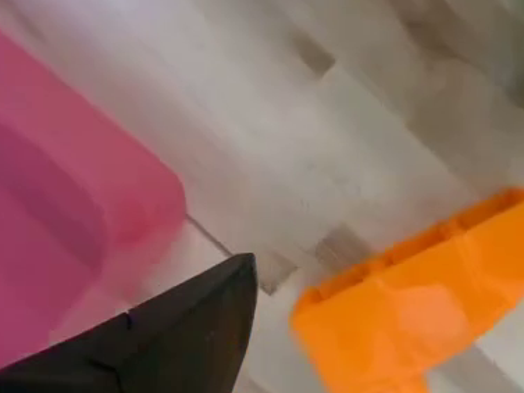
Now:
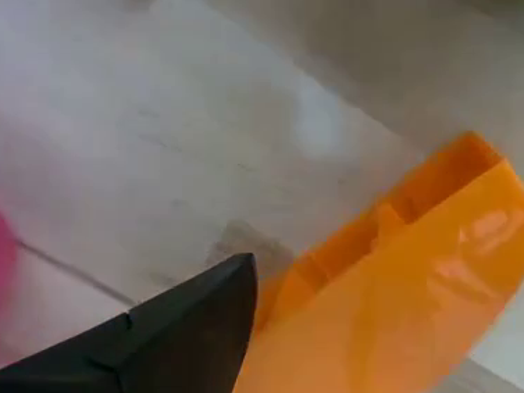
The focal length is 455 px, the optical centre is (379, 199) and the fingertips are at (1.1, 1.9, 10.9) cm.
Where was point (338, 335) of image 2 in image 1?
[393, 304]
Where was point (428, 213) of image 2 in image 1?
[479, 225]
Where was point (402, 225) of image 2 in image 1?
[459, 231]
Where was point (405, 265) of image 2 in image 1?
[457, 258]
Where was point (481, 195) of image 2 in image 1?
[516, 216]
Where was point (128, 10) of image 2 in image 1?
[309, 80]
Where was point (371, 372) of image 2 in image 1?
[410, 337]
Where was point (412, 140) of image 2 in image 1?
[471, 186]
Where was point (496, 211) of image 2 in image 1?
out of view
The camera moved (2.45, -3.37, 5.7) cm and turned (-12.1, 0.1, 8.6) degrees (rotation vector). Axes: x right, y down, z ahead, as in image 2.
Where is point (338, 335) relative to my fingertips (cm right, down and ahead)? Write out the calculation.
In image 1: (393, 304)
Lens distortion: small
With the camera's turn undone = (393, 304) rotated by (12.1, -0.1, -8.6) degrees = (400, 203)
Shift in y = 203 - 335 = -132 px
Pixels from centre = 203 - 199 = 4 px
Depth = (focal length · move down - pixels from centre · move ahead) / shift = (455 · (-3.37) - 4 · 5.7) / (-132) = (-1533.35 - 22.8) / (-132) = -1556.15 / (-132) = 11.8 cm
Right of the camera = (x - centre x) · depth / focal length = (338 - 379) · 11.8 / 455 = -1.1 cm
Down from the camera = (y - centre y) · depth / focal length = (335 - 199) · 11.8 / 455 = 3.5 cm
Offset = (right, down, depth) - fingertips = (-1.1, 3.5, 11.8) - (1.1, 1.9, 10.9) = (-2.2, 1.6, 0.9) cm
Between the fingers? no
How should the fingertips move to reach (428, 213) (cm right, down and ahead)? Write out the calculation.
In image 1: (479, 225)
Lens distortion: small
With the camera's turn undone = (479, 225) rotated by (12.1, -0.1, -8.6) degrees = (475, 113)
Shift in y = 113 - 213 = -100 px
Pixels from centre = 113 - 199 = -86 px
Depth = (focal length · move down - pixels from centre · move ahead) / shift = (455 · (-3.37) - (-86) · 5.7) / (-100) = (-1533.35 - (-490.2)) / (-100) = -1043.15 / (-100) = 10.4 cm
Right of the camera = (x - centre x) · depth / focal length = (428 - 379) · 10.4 / 455 = 1.1 cm
Down from the camera = (y - centre y) · depth / focal length = (213 - 199) · 10.4 / 455 = 0.3 cm
Offset = (right, down, depth) - fingertips = (1.1, 0.3, 10.4) - (1.1, 1.9, 10.9) = (0.0, -1.6, -0.5) cm
Between the fingers? maybe
